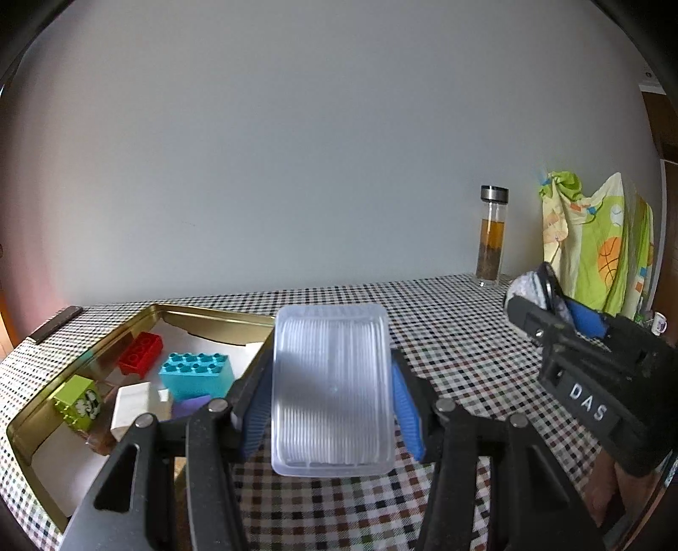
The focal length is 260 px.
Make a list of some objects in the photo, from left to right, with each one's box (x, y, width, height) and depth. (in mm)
white toy block: [111, 382, 61, 60], 134 mm
red toy block: [118, 332, 45, 47], 215 mm
turquoise toy block: [159, 353, 75, 48], 182 mm

